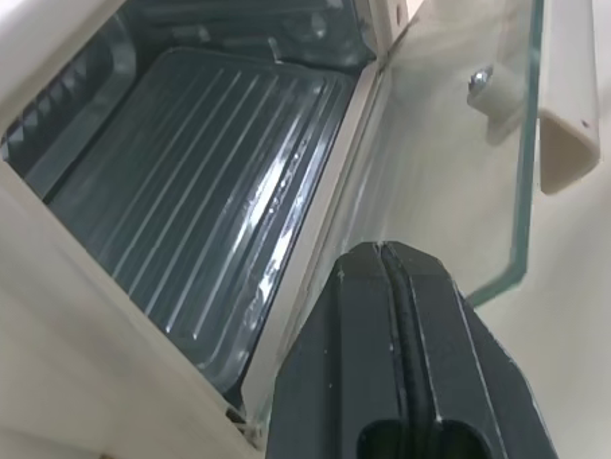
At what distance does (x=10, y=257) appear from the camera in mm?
100

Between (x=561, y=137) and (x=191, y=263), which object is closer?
(x=561, y=137)

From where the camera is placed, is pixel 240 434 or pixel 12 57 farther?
pixel 240 434

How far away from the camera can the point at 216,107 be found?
1.142ft

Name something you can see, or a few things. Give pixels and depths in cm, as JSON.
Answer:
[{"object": "ribbed dark tray", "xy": [195, 212], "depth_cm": 29.1}]

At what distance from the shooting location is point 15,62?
94 mm

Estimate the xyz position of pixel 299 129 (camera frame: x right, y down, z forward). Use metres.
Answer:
(-0.003, -0.059, 0.317)

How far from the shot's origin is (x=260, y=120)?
332mm

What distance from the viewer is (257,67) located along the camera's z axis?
1.184ft

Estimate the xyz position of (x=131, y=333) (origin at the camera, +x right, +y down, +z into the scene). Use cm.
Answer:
(-3.7, 2.2, 11.7)

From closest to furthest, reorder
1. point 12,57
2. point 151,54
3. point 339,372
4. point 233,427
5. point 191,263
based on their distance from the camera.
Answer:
1. point 339,372
2. point 12,57
3. point 233,427
4. point 191,263
5. point 151,54

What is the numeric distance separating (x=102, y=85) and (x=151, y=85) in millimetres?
32

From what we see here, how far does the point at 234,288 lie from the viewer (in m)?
0.25

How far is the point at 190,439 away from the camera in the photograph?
16.9 cm

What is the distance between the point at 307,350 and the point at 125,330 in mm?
64

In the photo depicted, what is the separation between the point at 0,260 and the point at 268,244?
6.42 inches

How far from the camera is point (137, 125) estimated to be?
348 millimetres

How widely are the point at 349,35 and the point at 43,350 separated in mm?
267
